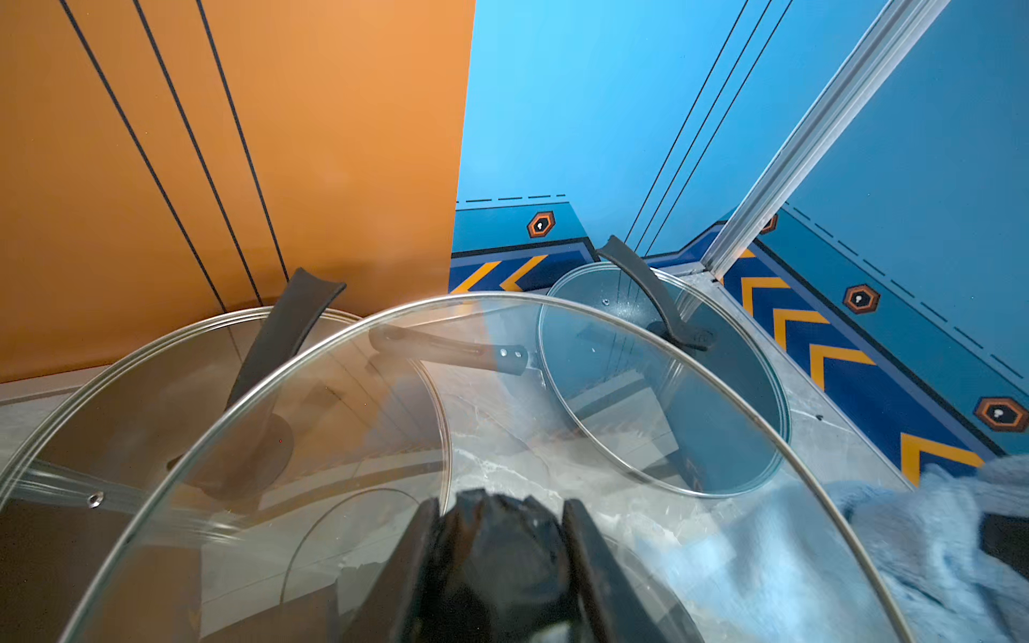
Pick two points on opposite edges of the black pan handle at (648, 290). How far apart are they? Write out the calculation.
Actual size ≈ 14.7 cm
Edge pixels: (608, 241), (696, 349)
Size in the image = √((696 - 608)² + (349 - 241)²) = 139 px
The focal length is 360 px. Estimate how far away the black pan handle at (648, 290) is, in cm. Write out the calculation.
Distance = focal length · actual size / size in the image = 360 · 14.7 / 139 = 38.1 cm
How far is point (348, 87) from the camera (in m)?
0.316
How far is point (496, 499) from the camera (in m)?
0.083
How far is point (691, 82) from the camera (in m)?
0.454
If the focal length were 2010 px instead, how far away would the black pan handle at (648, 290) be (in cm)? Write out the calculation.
Distance = focal length · actual size / size in the image = 2010 · 14.7 / 139 = 212.6 cm
